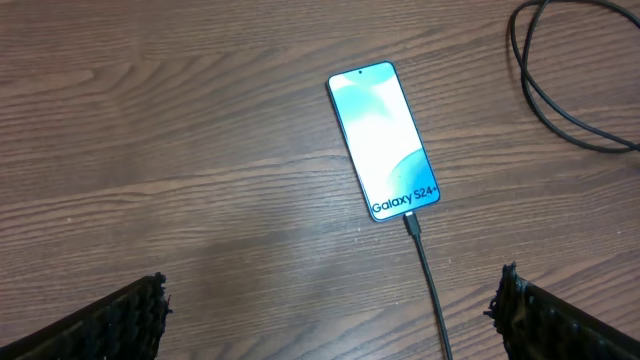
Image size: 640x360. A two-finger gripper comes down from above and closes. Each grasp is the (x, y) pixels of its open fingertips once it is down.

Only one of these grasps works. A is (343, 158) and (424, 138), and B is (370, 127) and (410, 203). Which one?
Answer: A

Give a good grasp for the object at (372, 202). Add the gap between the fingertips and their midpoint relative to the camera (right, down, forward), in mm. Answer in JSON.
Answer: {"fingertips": [[341, 150], [418, 125]], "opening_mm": 88, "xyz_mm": [62, -45, 337]}

